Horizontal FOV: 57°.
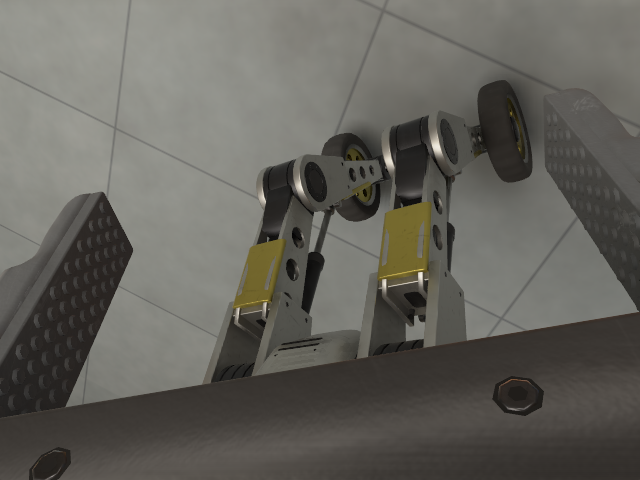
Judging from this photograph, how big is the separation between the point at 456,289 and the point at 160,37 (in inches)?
43.09

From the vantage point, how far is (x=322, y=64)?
4.552 ft

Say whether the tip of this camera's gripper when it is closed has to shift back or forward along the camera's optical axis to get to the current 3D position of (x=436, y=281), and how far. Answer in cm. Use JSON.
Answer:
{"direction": "forward", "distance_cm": 55.9}

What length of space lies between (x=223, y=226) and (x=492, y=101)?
893 mm

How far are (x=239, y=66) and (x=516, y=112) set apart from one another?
0.67 m

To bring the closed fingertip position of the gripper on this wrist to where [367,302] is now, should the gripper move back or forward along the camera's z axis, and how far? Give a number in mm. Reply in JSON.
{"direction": "forward", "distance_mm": 595}

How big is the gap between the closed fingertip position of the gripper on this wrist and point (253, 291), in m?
0.73

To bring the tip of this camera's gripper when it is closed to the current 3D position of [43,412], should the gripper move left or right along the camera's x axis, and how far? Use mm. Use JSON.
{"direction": "left", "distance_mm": 34}

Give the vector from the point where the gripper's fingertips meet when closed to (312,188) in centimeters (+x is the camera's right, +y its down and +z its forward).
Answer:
(-1.3, -7.0, 83.9)

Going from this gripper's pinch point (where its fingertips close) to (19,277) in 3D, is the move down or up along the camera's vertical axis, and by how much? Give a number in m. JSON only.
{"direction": "down", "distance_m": 0.024}

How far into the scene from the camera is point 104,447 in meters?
0.07

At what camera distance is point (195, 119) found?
1584 mm

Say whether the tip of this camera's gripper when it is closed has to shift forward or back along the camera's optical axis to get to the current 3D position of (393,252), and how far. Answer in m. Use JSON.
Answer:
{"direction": "forward", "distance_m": 0.615}

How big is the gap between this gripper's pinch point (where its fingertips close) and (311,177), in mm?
849

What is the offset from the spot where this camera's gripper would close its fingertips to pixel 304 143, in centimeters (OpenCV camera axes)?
(-4.0, -23.1, 136.1)

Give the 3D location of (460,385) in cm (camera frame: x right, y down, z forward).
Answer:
(1.4, 1.5, 6.1)

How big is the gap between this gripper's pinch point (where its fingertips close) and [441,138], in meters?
0.74

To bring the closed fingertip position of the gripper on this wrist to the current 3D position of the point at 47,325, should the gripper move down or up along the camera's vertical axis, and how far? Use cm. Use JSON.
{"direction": "down", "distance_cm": 3.3}

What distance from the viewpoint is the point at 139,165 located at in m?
1.73

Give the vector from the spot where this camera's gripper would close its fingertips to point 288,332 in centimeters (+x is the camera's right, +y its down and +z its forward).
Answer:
(-4.5, 14.6, 68.4)
